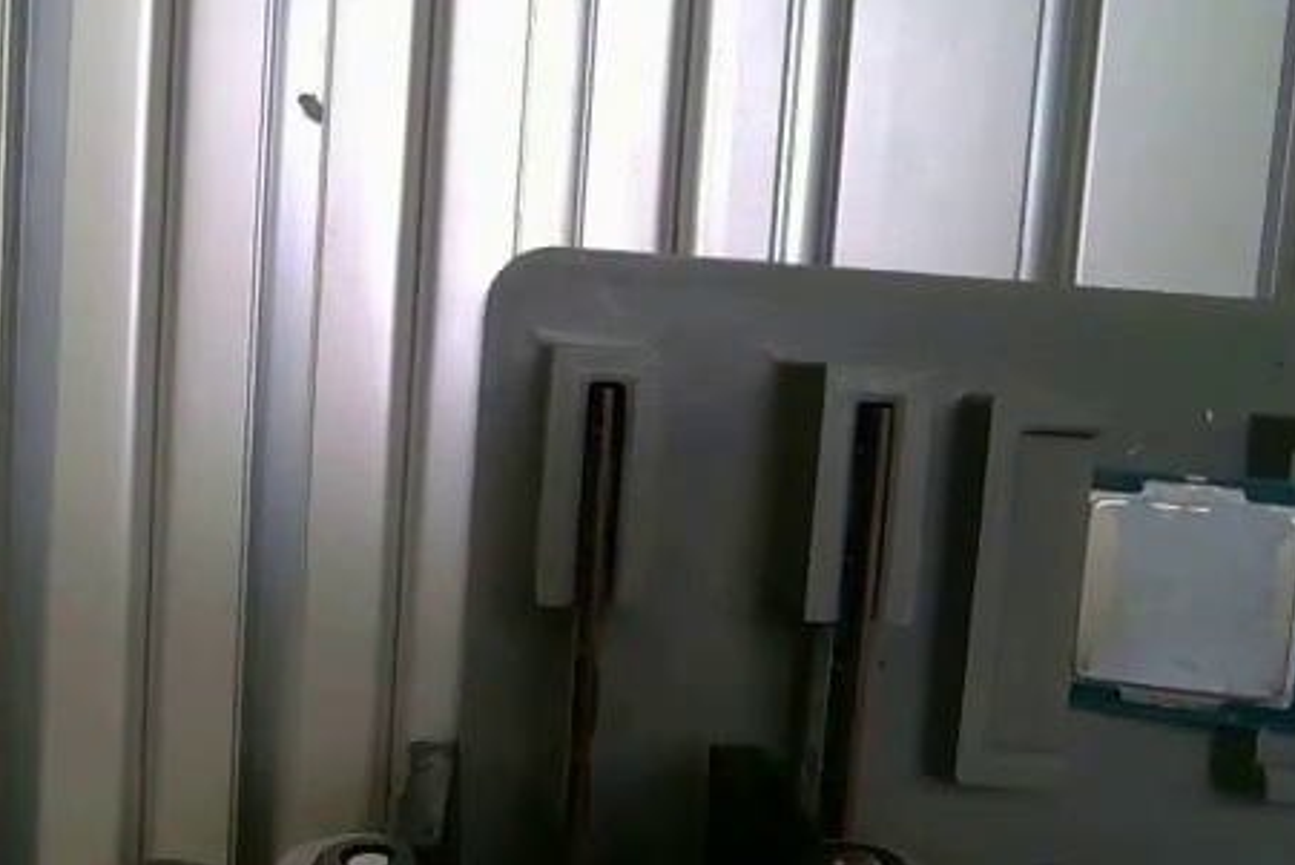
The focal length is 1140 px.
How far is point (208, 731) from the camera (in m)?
0.182
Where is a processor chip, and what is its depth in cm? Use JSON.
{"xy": [1201, 604], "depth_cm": 16.6}
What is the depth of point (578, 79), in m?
0.174
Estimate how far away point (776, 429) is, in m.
0.169
